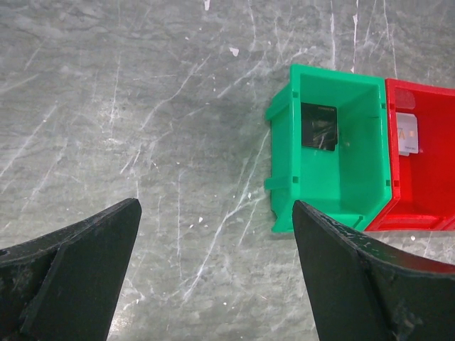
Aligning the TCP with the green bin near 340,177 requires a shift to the right.
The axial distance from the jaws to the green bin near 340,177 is 16.0 centimeters.
